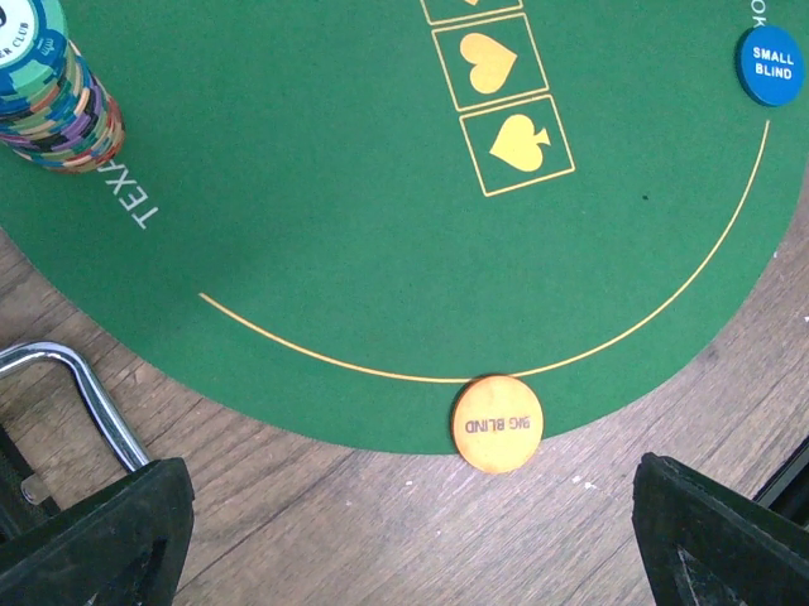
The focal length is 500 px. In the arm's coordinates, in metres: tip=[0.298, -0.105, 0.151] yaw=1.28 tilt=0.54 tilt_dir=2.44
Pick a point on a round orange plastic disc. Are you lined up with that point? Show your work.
Round orange plastic disc: at (498, 422)
Going straight down, the gripper lands at: (341, 398)
Gap right in the picture ~ 0.077 m
Gap up in the picture ~ -0.014 m
Picture right, in the arm's axes = (cos(yaw), sin(yaw)) = (cos(1.28), sin(1.28)) = (0.287, 0.958)
Picture up, in the arm's axes = (-sin(yaw), cos(yaw)) = (-0.958, 0.287)
Move = gap right * picture right + gap up * picture up = 0.077 * (0.287, 0.958) + (-0.014) * (-0.958, 0.287) = (0.036, 0.070) m
Target = tip + move = (0.298, -0.105) + (0.036, 0.070) = (0.334, -0.035) m
Distance to move = sqrt(0.036**2 + 0.070**2) = 0.079 m
Lined up (within 0.02 m)? 0.079 >= 0.02, so no
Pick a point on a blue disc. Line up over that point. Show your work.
Blue disc: at (771, 59)
Going straight down, the gripper lands at: (341, 398)
Gap right in the picture ~ 0.260 m
Gap up in the picture ~ 0.195 m
Picture right, in the arm's axes = (cos(yaw), sin(yaw)) = (cos(1.28), sin(1.28)) = (0.287, 0.958)
Picture up, in the arm's axes = (-sin(yaw), cos(yaw)) = (-0.958, 0.287)
Move = gap right * picture right + gap up * picture up = 0.260 * (0.287, 0.958) + 0.195 * (-0.958, 0.287) = (-0.112, 0.305) m
Target = tip + move = (0.298, -0.105) + (-0.112, 0.305) = (0.186, 0.200) m
Distance to move = sqrt((-0.112)**2 + 0.305**2) = 0.325 m
Already lined up (within 0.02 m)? 0.325 >= 0.02, so no
